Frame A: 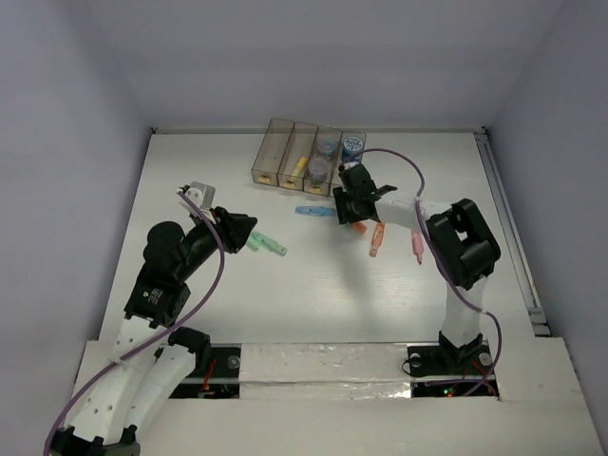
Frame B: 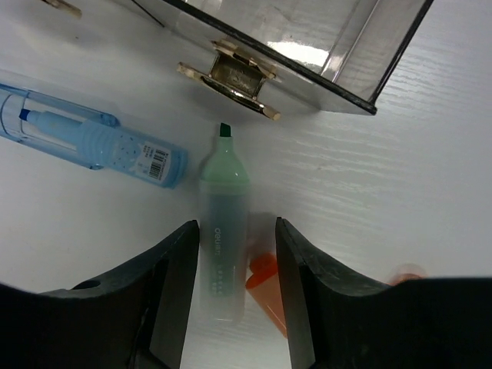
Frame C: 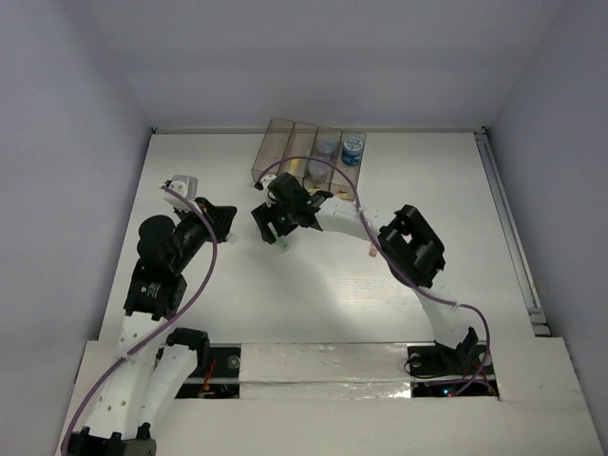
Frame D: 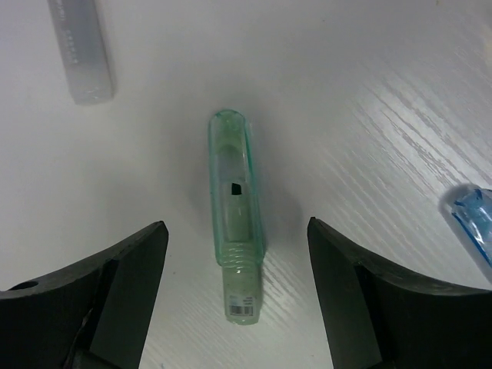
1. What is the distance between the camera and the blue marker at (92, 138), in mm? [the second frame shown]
The blue marker at (92, 138) is at a depth of 135 millimetres.
